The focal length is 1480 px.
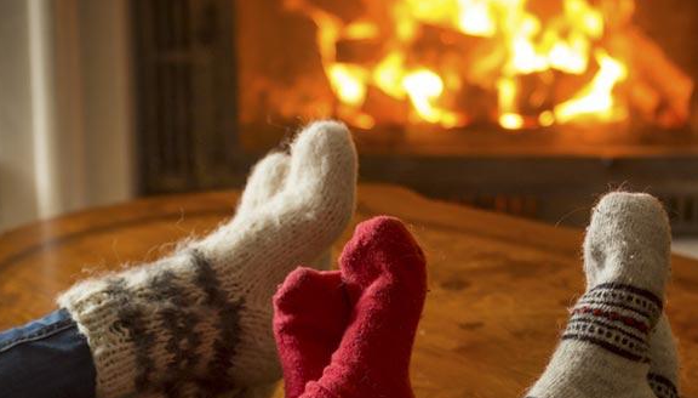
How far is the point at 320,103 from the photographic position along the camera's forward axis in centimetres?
279

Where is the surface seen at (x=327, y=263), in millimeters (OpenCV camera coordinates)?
(-21, 65, 1480)

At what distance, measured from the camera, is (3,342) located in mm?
1217

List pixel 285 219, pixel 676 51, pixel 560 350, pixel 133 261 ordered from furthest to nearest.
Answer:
pixel 676 51 → pixel 133 261 → pixel 285 219 → pixel 560 350

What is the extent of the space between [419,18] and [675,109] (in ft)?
1.63

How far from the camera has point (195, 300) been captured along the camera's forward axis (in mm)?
1274

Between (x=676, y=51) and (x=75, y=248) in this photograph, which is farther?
(x=676, y=51)

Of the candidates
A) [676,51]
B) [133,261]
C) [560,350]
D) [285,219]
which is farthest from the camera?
[676,51]

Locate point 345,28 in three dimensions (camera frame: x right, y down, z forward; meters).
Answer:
(-0.01, -0.32, 2.75)

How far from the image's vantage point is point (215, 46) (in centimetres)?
273

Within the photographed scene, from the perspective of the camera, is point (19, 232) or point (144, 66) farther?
point (144, 66)

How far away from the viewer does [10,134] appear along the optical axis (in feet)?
8.91

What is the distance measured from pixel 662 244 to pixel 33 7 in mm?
1758

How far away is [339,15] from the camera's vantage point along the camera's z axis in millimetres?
2751

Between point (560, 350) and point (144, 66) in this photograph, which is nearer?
point (560, 350)

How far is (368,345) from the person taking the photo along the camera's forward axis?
1.17 metres

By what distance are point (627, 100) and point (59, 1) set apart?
1042mm

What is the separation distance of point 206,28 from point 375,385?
1.67 m

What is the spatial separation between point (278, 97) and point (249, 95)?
0.05 metres

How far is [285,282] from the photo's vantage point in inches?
48.2

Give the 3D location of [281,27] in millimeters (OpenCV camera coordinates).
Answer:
(-124, -318, 2762)

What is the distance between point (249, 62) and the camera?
2.78 metres

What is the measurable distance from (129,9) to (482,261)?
125 cm
